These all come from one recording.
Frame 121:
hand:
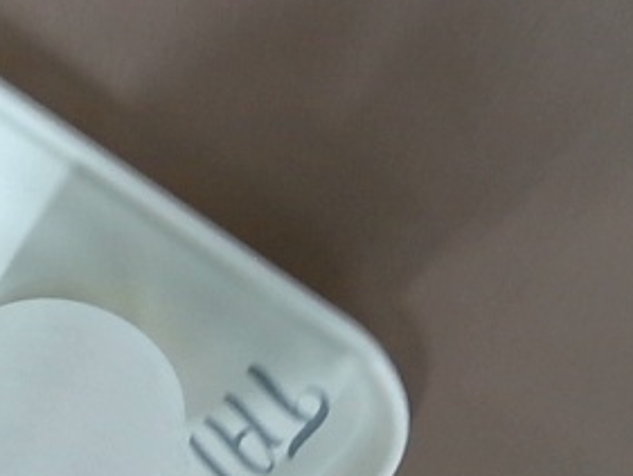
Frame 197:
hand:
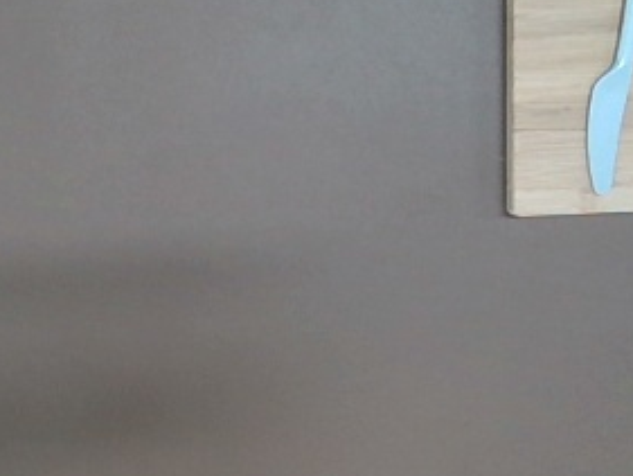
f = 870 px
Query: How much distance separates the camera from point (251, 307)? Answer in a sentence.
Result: It's 0.595m away.
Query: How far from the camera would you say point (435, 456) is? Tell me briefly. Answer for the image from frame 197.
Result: 0.614m, roughly.
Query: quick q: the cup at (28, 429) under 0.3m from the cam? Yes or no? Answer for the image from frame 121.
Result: Yes
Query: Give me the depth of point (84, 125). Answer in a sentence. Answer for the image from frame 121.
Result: I'd estimate 0.191m.
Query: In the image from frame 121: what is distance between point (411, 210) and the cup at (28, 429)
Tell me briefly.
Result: 0.101m or so.
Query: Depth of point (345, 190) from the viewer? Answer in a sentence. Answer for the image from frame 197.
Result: Point (345, 190) sits about 0.590m away.
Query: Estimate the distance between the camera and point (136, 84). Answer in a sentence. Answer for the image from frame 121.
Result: It's about 0.187m away.
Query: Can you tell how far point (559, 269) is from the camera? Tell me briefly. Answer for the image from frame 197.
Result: Close to 0.604m.
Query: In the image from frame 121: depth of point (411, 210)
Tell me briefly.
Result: About 0.200m from the camera.
